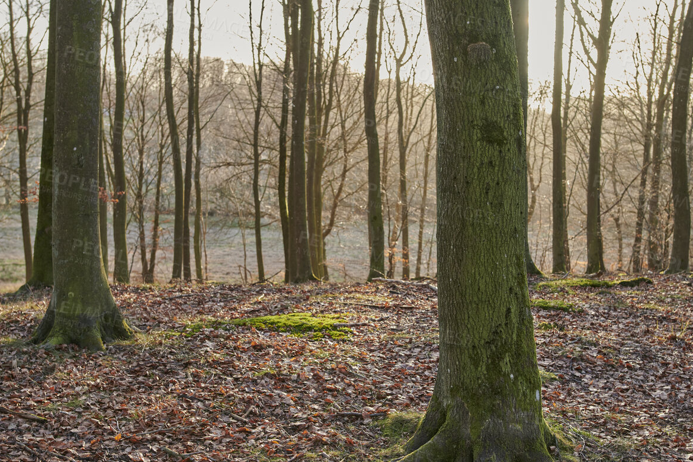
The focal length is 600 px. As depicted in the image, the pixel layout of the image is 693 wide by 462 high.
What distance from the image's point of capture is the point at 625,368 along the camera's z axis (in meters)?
6.96

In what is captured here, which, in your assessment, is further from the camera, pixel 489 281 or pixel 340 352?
pixel 340 352

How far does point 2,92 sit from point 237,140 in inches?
321

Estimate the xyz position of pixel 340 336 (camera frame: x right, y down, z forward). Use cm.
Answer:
(-8, 145, 809)

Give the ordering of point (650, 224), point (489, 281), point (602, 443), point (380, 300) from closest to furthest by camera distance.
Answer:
point (489, 281)
point (602, 443)
point (380, 300)
point (650, 224)

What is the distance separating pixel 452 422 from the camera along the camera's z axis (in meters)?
4.28

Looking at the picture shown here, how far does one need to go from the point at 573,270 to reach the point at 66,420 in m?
14.4

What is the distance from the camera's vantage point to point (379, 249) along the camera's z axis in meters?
14.2

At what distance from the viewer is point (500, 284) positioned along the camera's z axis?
13.3 feet

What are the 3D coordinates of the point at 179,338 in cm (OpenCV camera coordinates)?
(-209, 136, 750)

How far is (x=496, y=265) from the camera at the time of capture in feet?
13.3

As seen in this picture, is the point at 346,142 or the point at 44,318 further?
the point at 346,142

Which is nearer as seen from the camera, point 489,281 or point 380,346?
point 489,281

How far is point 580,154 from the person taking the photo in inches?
1018

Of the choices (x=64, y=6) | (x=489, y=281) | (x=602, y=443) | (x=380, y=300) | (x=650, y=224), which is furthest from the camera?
(x=650, y=224)

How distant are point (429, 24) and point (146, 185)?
23.8 meters

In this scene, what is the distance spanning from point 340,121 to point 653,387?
1801 cm

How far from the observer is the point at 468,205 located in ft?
13.2

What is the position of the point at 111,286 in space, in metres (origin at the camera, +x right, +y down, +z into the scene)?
(-5.19, 1.25, 13.35)

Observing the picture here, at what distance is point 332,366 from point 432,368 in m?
1.17

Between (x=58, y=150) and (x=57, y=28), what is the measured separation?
136 centimetres

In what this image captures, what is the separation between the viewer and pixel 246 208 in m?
26.9

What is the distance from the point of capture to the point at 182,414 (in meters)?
5.29
